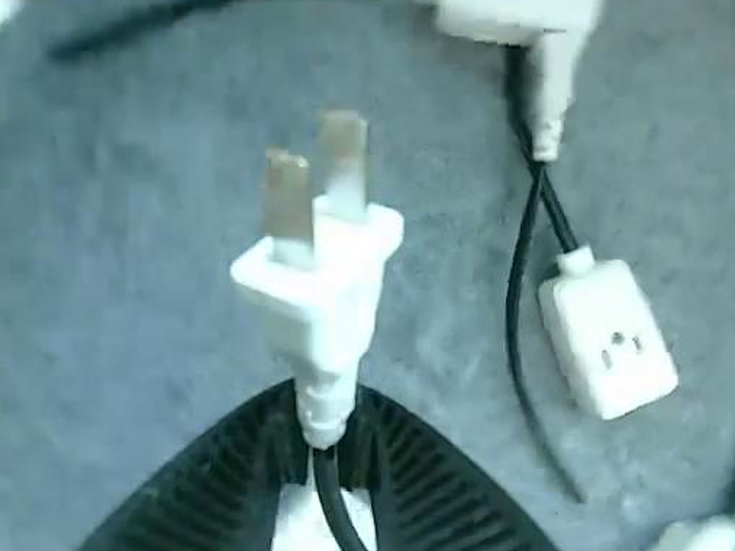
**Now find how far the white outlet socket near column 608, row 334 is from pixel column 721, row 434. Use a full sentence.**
From pixel column 721, row 434 to the white outlet socket near column 608, row 334 it is 2.2 inches.

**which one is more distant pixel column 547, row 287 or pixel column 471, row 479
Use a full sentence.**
Of the pair pixel column 547, row 287 and pixel column 471, row 479, the one farther out is pixel column 547, row 287.

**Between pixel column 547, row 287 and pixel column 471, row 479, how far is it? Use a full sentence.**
The Euclidean distance from pixel column 471, row 479 to pixel column 547, row 287 measures 5.3 inches.

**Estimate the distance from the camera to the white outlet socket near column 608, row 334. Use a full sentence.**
The depth at the white outlet socket near column 608, row 334 is 8.6 inches.

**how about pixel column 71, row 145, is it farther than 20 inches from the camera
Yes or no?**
No

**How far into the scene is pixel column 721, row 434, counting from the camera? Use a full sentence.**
In this image, the depth of pixel column 721, row 434 is roughly 9.0 inches.

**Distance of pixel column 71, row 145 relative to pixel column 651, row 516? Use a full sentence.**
The real-world distance between pixel column 651, row 516 and pixel column 71, row 145 is approximately 9.4 inches.

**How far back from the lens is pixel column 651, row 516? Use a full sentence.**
In this image, the depth of pixel column 651, row 516 is roughly 9.0 inches.

